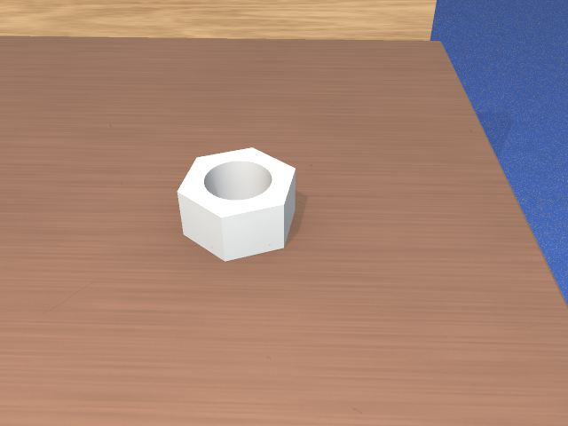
From the camera, how far is the nut seen at column 240, row 218?
=> 19.2 cm
the camera and pixel column 25, row 29 less than 90 cm apart? Answer yes or no.
=> Yes
Please tell me the depth of pixel column 182, row 216 as seen from the camera.
=> 20.7 cm
Please report the distance between the lens and pixel column 282, row 213.
=> 19.7 cm
At what distance from the camera does pixel column 213, row 300 appear?
=> 18.8 cm
Pixel column 336, row 304 closer than 10 cm to the lens? Answer yes or no.
=> No
Estimate the camera's range to pixel column 74, row 200.
=> 23.0 cm
Depth of pixel column 484, row 166 from the viewer?
=> 24.9 cm
